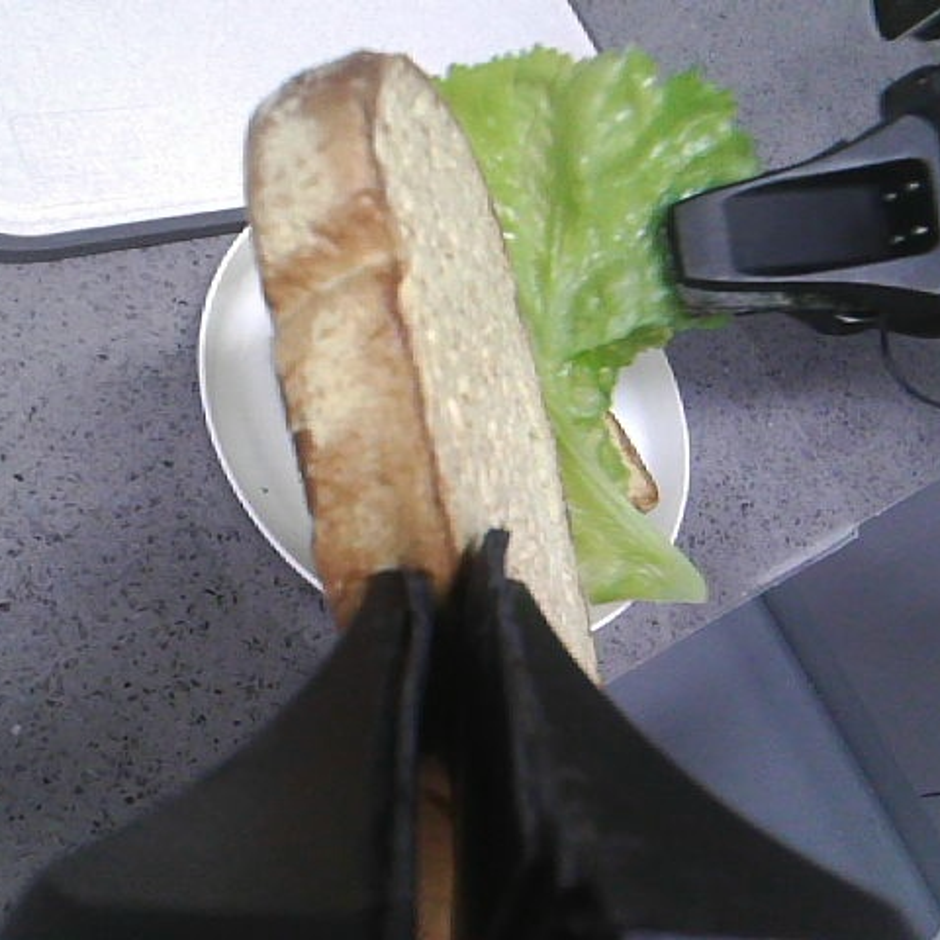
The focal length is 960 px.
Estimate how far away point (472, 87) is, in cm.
23.2
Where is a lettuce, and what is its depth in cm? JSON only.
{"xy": [588, 145], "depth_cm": 23.4}
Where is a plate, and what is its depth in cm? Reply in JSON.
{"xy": [245, 416], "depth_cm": 31.0}
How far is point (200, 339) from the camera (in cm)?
29.9
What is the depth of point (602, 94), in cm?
23.1
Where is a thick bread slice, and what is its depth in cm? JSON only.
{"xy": [402, 343], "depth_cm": 11.7}
